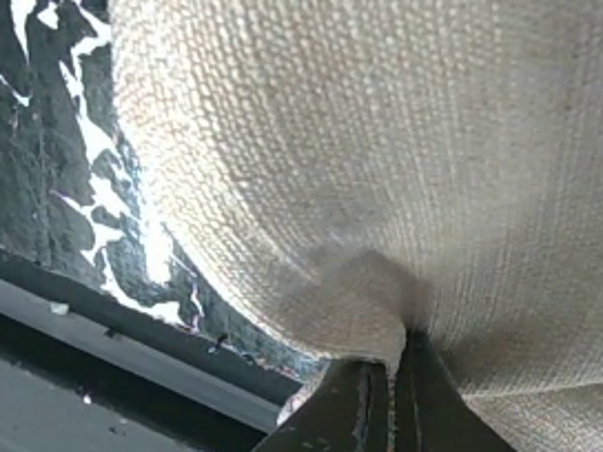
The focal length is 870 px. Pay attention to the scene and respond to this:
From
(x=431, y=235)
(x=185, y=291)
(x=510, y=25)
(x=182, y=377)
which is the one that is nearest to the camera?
(x=510, y=25)

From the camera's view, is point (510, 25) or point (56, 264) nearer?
point (510, 25)

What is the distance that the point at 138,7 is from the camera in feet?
0.324

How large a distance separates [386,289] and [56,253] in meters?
0.096

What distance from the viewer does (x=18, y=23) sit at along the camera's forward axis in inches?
5.95

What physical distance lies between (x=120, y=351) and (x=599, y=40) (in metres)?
0.157

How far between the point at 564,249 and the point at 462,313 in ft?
0.062

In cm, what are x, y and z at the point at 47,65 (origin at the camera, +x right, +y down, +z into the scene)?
(-4.3, -2.7, 15.4)

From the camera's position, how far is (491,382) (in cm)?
12.6

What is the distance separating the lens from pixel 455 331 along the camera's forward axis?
0.401 feet

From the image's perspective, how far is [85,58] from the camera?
0.489ft

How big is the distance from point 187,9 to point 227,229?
0.093 ft

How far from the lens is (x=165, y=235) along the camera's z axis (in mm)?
170

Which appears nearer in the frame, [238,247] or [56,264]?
[238,247]

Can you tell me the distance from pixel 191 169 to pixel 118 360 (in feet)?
0.413

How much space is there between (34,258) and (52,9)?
67 mm

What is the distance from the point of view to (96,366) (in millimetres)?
224

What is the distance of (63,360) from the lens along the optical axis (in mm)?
227

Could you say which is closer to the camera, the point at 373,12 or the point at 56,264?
the point at 373,12

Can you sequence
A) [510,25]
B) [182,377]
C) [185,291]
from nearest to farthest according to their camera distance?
[510,25], [185,291], [182,377]

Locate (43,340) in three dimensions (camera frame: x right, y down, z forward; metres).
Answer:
(-0.065, 0.029, 0.228)

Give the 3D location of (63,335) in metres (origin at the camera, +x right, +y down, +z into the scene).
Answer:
(-0.059, 0.027, 0.225)

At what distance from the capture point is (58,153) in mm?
169
